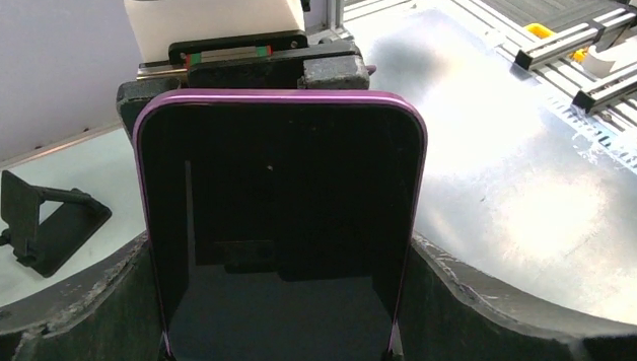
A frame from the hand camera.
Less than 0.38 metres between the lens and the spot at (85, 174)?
No.

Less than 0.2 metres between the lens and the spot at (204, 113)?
Yes.

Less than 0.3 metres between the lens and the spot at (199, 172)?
Yes.

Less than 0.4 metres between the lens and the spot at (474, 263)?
No.

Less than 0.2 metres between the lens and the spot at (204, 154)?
Yes.

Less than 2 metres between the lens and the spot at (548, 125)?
Yes.

